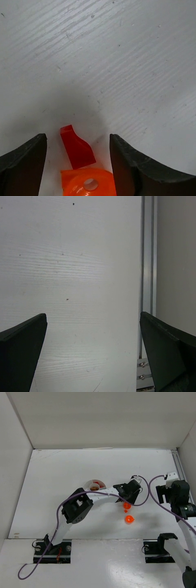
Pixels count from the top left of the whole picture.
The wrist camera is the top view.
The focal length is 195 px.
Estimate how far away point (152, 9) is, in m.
0.142
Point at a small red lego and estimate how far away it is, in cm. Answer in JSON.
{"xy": [77, 147], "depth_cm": 14.8}
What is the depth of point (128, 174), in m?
0.088
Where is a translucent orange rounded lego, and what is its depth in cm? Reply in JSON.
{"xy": [89, 191], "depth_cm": 16.3}
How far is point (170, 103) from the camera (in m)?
0.160
